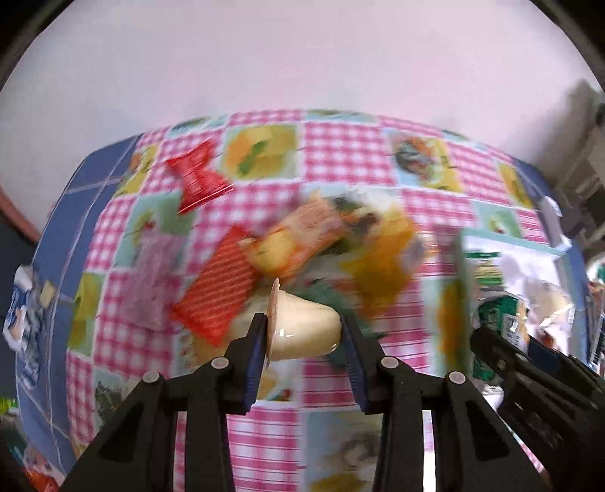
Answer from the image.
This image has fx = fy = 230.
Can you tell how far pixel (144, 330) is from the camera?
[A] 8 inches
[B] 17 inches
[A] 8 inches
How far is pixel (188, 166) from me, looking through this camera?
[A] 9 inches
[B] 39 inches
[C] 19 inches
[A] 9 inches
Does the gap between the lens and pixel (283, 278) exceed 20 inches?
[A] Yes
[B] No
[B] No
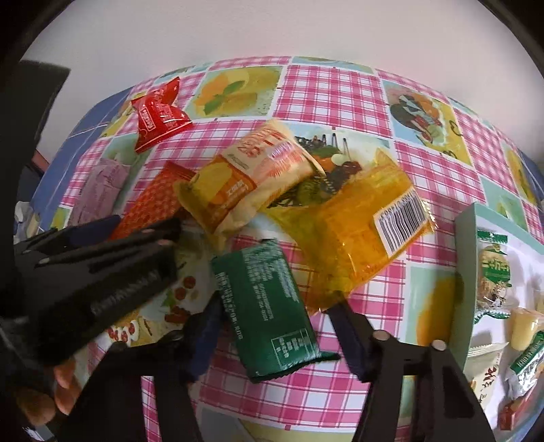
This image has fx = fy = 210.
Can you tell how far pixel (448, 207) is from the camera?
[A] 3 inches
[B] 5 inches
[B] 5 inches
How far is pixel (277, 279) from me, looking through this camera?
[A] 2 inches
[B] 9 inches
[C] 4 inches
[C] 4 inches
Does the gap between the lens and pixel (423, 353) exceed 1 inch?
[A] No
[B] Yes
[B] Yes
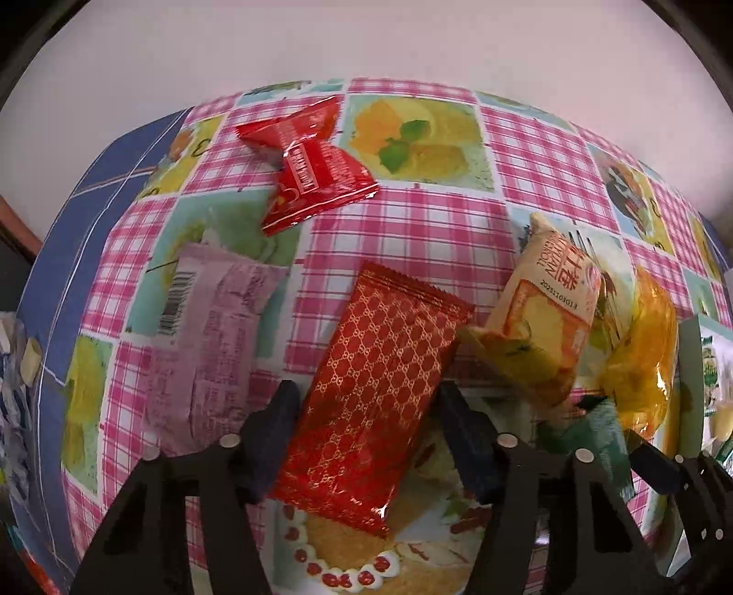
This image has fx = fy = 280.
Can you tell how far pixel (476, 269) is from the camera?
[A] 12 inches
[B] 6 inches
[B] 6 inches
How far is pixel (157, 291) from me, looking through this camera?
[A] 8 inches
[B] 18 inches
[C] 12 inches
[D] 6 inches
[D] 6 inches
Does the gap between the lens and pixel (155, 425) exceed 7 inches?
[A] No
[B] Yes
[A] No
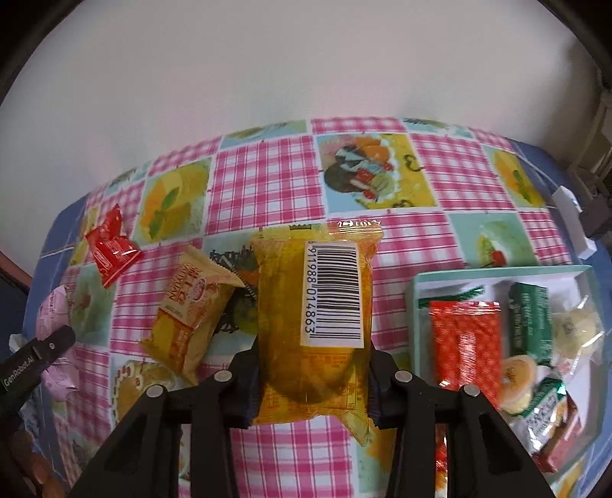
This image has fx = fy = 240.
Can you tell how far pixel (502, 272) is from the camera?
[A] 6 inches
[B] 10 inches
[A] 6 inches
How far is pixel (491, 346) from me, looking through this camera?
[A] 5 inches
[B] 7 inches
[A] 5 inches
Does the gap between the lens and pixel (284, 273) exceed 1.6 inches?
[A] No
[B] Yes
[B] Yes
